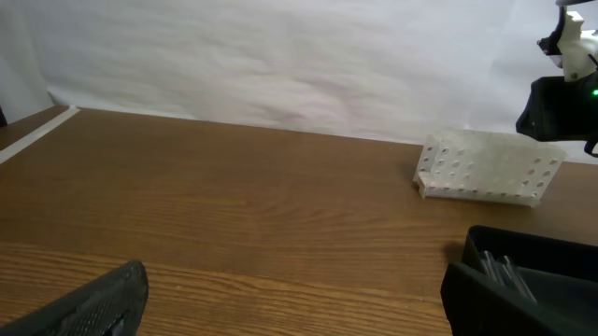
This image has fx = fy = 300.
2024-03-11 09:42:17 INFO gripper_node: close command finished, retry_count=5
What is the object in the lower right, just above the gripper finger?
It is a black open tray or bin with a few thin grey pieces inside.
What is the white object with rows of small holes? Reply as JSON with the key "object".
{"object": "white rack-like block"}
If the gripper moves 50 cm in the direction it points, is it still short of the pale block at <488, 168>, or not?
No.
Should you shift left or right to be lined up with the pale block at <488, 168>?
That's right.
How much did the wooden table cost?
I can't tell the table's price from a photo.
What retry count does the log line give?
The log line gives a retry count of 5.
